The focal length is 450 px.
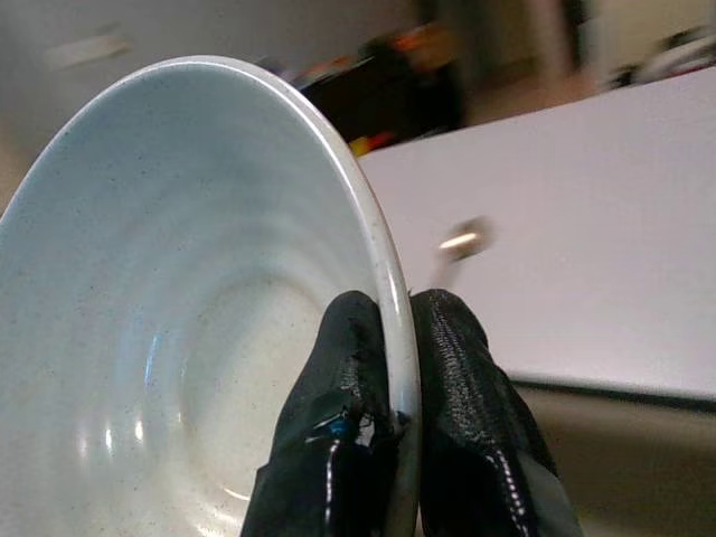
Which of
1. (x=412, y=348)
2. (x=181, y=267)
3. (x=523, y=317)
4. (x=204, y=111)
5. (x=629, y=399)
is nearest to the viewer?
(x=412, y=348)

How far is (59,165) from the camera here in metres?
0.134

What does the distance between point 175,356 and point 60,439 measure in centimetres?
4.9

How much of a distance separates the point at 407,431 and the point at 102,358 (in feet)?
0.433

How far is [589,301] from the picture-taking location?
13.56 inches

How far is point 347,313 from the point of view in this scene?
0.258 ft

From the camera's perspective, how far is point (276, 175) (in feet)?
0.379

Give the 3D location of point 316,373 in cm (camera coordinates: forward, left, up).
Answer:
(7.3, 0.7, -1.8)

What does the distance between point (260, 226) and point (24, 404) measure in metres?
0.104

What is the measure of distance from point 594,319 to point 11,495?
1.104 feet

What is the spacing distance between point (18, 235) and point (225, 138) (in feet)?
0.270

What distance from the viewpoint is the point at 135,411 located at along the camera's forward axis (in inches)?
6.02

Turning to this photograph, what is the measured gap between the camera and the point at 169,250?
14.6 cm

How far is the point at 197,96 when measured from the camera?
10.9 cm

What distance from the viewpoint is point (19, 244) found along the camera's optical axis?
145 millimetres

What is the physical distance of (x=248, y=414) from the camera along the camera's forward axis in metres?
0.131

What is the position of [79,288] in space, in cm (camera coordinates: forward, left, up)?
(15.0, 9.4, -0.8)

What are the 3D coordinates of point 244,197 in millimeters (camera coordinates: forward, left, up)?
(128, 33, 19)

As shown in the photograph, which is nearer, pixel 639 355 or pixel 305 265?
pixel 305 265

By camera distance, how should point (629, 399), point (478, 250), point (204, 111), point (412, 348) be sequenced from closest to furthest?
point (412, 348) < point (204, 111) < point (629, 399) < point (478, 250)

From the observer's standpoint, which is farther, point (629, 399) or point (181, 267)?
point (629, 399)

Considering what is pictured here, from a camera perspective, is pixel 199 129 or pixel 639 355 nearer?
pixel 199 129

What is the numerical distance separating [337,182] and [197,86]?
51 millimetres
